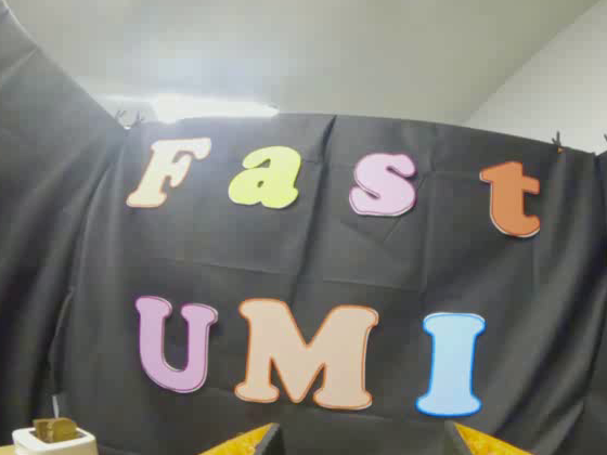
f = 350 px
Input: distance camera the spot at (233, 157)
Output: Approximately 119.5 centimetres
Input: which is nearer, the spot at (229, 120) or the spot at (567, 183)
Output: The spot at (567, 183)
Input: How far from the camera would you say the spot at (482, 328) is?
Output: Approximately 73.1 centimetres
Input: between the spot at (388, 107) and the spot at (373, 173) which is further from camera
Output: The spot at (388, 107)
Input: Tell me how far into the scene the spot at (581, 72) sits, measured from the camera.
Output: Approximately 112.6 centimetres
Input: How far is it from the spot at (581, 72) over to the spot at (233, 157)?
Output: Approximately 158.1 centimetres
